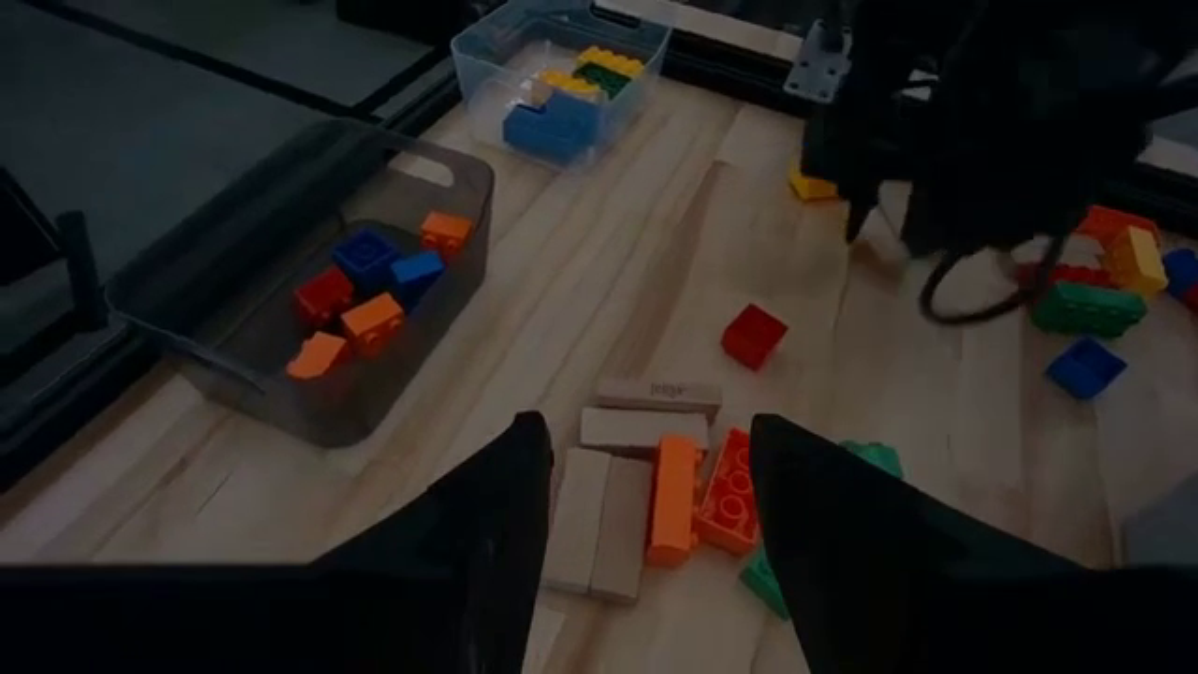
- If the orange brick at <371, 321> were nudged toward the picture's centre line, which way would it travel, left or right?
- right
- Would sliding the plain tan wooden block at <568, 568> a little leftward in the image bring it nearer to the orange brick at <371, 321>?
- yes
- If a cursor that belongs on the plain tan wooden block at <568, 568> sat on the green brick at <1079, 309> instead, which way would it be off, left or right?
- right
- Poking the small red cube brick at <755, 330> so it drifts toward the green brick at <1079, 309>: right or left side, as the camera sees it?
- left
